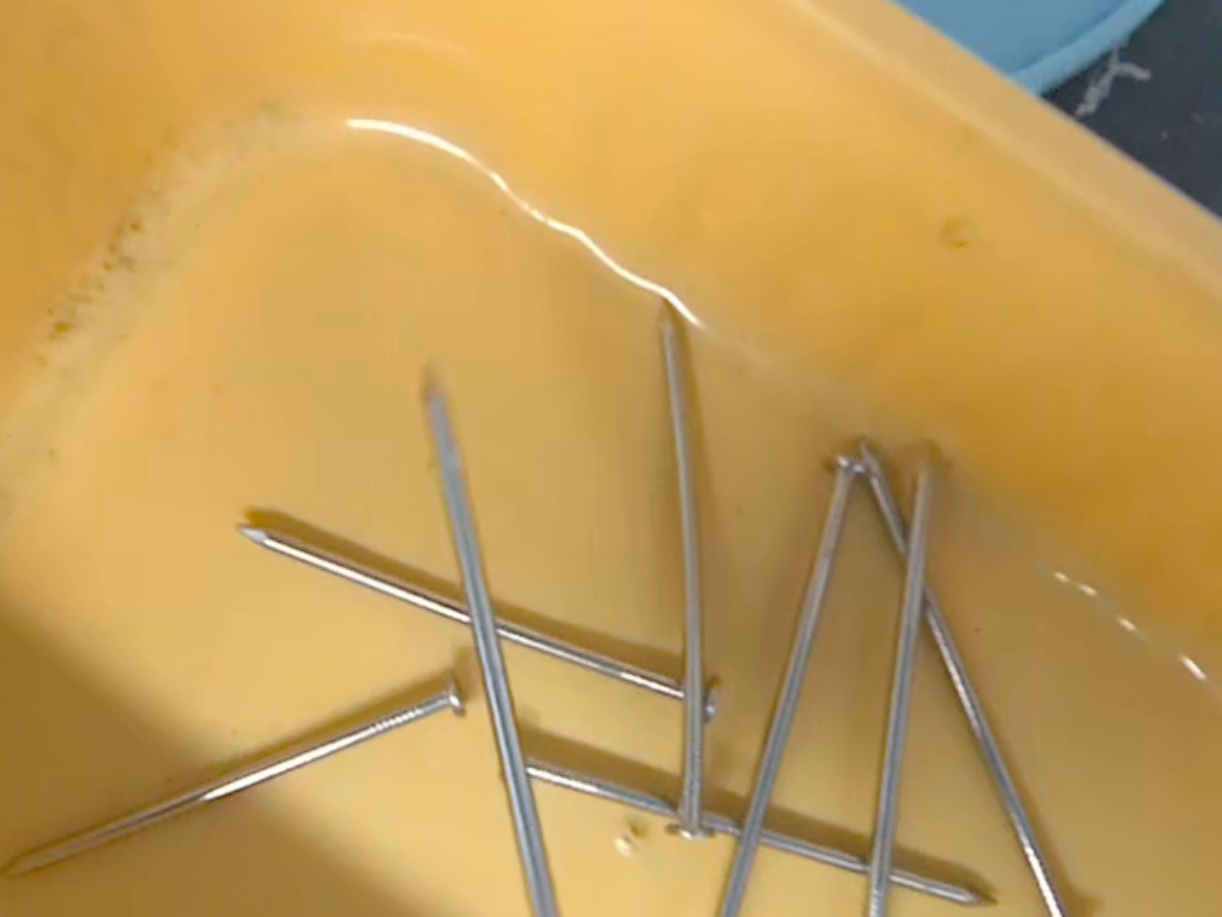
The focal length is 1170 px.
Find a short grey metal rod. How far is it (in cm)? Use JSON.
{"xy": [323, 741], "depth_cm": 17.6}
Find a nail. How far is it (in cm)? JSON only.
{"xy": [451, 467], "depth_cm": 17.9}
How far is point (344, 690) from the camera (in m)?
0.18
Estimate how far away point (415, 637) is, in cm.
17.8
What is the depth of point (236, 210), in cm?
18.4
